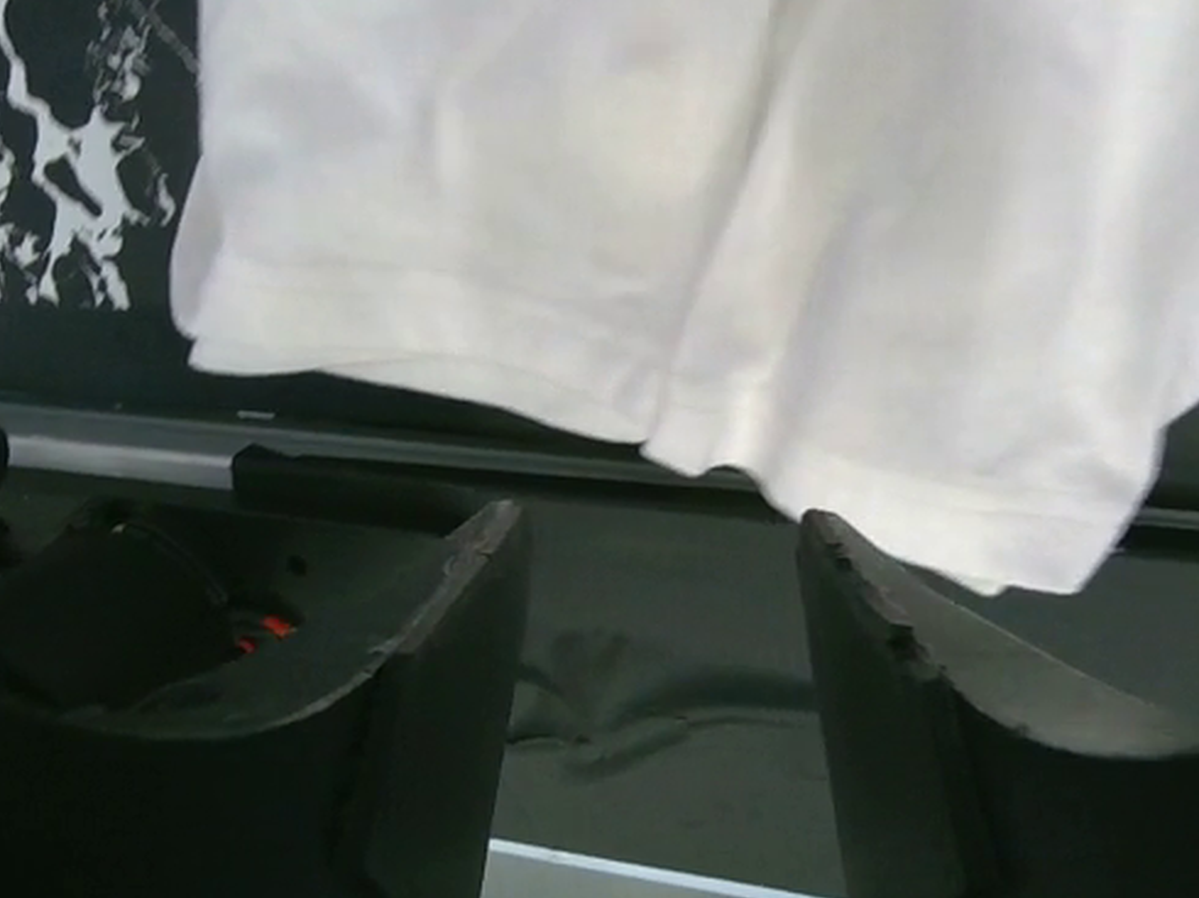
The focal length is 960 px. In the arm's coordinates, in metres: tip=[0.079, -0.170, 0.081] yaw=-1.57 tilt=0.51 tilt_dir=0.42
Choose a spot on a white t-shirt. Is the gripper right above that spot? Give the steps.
White t-shirt: pixel (874, 165)
Where the gripper would land: (730, 398)
Error right in the picture ≈ 0.025 m
Error up in the picture ≈ 0.048 m
Picture right, in the arm's axes = (cos(yaw), sin(yaw)) = (cos(-1.57), sin(-1.57)) = (0.001, -1.000)
Picture up, in the arm's axes = (-sin(yaw), cos(yaw)) = (1.000, 0.001)
Move = error right × picture right + error up × picture up = 0.025 × (0.001, -1.000) + 0.048 × (1.000, 0.001) = (0.048, -0.025) m
Goal = tip + move = (0.079, -0.170) + (0.048, -0.025) = (0.127, -0.195) m
Length of the move = √(0.048² + (-0.025)²) = 0.054 m
Lined up (within 0.02 m)? 0.054 ≥ 0.02, so no
